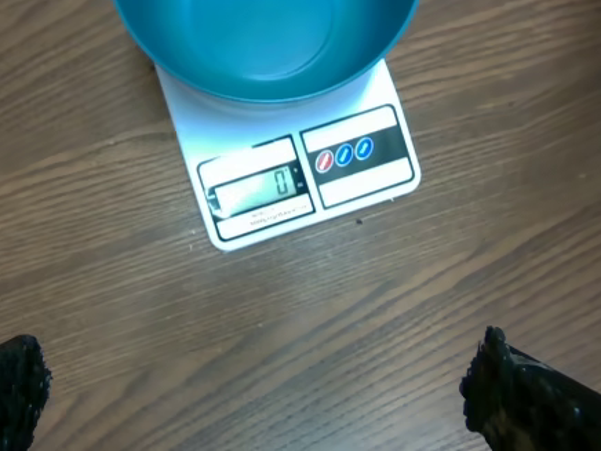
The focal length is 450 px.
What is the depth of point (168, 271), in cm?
31.3
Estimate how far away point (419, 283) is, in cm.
31.6
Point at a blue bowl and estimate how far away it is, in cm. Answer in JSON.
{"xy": [266, 28], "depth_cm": 29.5}
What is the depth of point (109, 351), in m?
0.31
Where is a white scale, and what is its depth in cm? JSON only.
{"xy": [297, 162], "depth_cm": 30.3}
